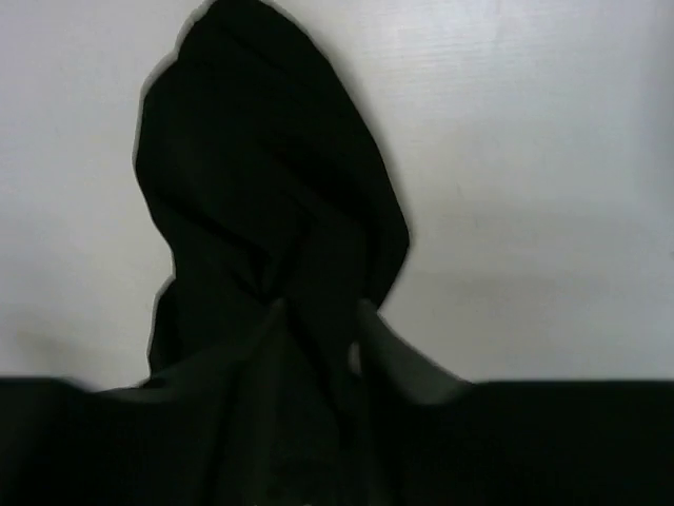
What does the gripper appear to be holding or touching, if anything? Dark fabric, it appears
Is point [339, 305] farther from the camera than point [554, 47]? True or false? True.
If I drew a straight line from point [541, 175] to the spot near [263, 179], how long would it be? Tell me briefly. Looks like 0.197 meters.
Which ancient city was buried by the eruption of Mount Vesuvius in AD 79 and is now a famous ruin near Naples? Pompeii
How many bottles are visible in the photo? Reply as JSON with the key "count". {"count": 0}
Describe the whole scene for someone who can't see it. A crumpled piece of black fabric lies on a plain, pale surface, seen from above. Dark, blurry gripper parts cover the bottom of the view and reach toward the fabric. The image is dim, with soft shadows on the surface.
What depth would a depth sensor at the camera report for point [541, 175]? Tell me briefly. Somewhere near 0.282 meters.
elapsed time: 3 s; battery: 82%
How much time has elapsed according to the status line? The elapsed time is 3 s.
